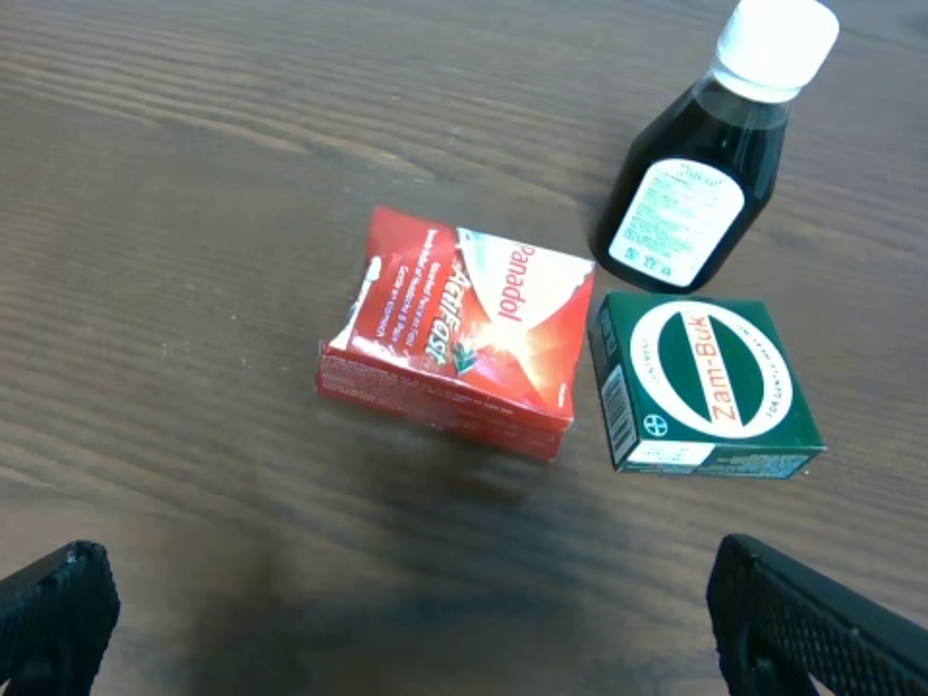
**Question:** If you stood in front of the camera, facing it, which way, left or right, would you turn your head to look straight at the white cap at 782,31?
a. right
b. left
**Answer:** b

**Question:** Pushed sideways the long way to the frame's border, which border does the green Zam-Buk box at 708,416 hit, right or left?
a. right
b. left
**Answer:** b

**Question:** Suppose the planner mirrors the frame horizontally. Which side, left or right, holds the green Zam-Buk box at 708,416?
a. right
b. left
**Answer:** b

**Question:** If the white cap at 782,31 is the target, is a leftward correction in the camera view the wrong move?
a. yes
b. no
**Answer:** a

